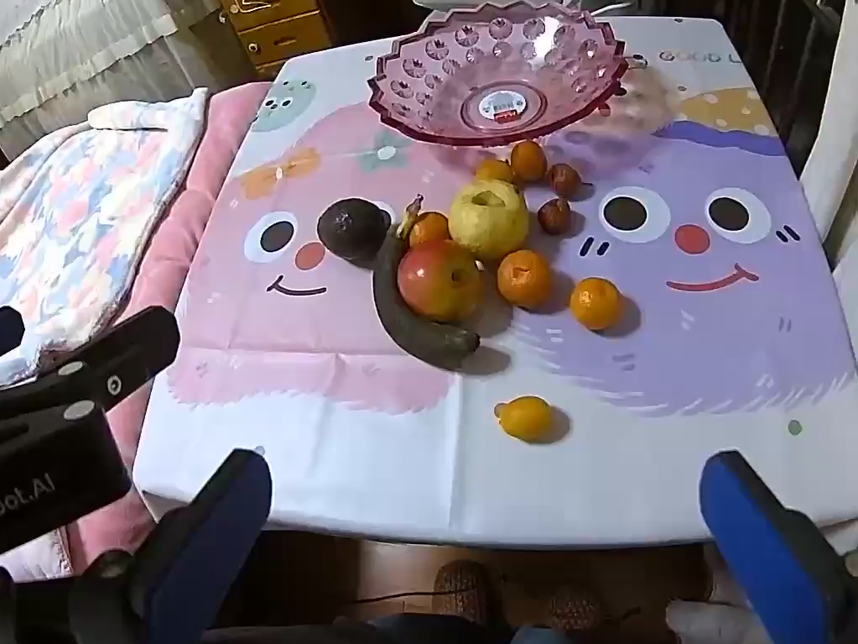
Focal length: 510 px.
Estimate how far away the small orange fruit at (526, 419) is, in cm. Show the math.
Real size: about 4.1 cm
Opposite edges: (497, 419), (553, 419)
Apparent size = 553 - 497 = 56 px
Distance = focal length * real size / apparent size = 510 * 4.1 / 56 = 37.3 cm
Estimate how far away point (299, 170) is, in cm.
57.1
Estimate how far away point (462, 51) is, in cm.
58.6
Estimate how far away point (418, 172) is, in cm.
53.2
